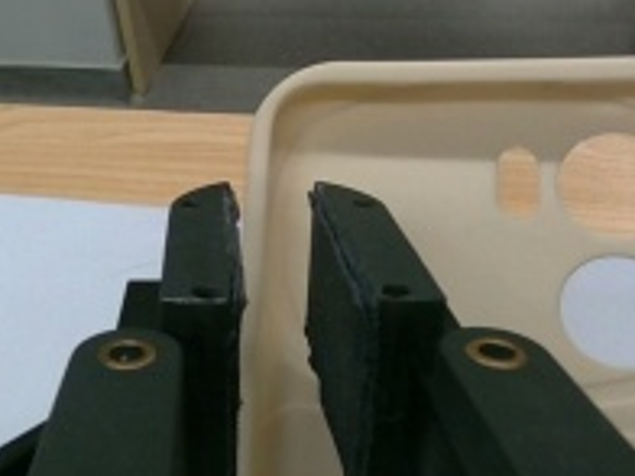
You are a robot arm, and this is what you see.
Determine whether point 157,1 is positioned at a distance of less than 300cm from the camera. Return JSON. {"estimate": true}
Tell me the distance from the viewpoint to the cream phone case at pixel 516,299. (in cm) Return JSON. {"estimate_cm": 12.7}
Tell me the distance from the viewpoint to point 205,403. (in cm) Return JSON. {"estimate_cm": 8.2}
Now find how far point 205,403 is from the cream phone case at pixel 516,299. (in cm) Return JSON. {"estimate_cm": 6.6}
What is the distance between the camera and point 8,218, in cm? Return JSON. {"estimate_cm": 26.4}
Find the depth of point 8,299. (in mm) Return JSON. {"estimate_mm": 233}
